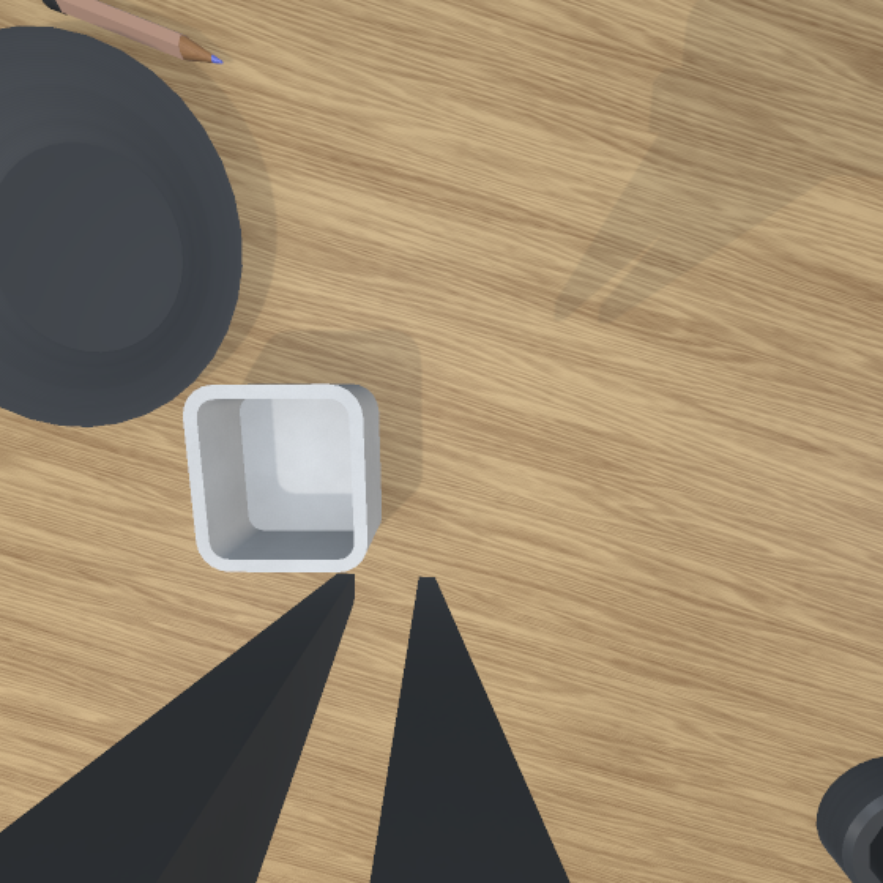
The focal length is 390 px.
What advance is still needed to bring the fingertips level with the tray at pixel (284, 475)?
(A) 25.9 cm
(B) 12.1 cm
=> (B)
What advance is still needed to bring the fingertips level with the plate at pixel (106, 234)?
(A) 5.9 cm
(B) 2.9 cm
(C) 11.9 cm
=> (C)
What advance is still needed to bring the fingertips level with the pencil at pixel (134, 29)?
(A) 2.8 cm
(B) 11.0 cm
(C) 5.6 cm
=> (B)
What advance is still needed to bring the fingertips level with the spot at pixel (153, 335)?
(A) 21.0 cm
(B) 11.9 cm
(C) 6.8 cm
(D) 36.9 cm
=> (B)
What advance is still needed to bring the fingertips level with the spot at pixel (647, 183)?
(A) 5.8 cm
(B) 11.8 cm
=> (B)
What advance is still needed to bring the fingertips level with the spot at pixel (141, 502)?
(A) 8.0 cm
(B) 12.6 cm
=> (B)
